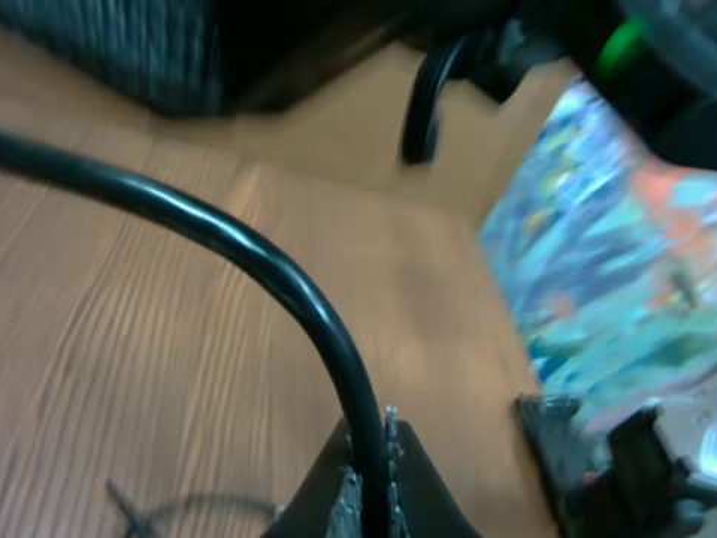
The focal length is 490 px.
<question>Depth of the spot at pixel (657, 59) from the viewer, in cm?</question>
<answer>14.3 cm</answer>
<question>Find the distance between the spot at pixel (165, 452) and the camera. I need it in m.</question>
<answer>0.413 m</answer>
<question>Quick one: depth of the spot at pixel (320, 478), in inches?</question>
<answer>2.7 in</answer>
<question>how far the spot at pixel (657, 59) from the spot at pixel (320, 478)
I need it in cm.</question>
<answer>15.5 cm</answer>
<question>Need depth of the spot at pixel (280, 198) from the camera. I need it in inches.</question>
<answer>29.2 in</answer>
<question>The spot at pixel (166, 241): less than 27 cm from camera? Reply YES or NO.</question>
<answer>NO</answer>
